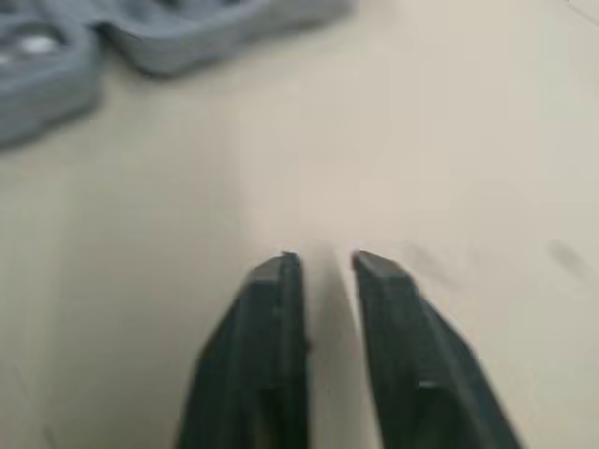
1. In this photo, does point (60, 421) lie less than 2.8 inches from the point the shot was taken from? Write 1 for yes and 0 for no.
0
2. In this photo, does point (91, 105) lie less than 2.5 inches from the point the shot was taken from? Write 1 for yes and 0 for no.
0
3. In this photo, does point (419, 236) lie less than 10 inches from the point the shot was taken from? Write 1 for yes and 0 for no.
1
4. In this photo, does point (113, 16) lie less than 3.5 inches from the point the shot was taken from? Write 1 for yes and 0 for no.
0
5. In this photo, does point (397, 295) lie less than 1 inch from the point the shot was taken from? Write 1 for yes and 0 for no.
0
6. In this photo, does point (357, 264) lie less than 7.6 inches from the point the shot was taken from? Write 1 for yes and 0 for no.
1
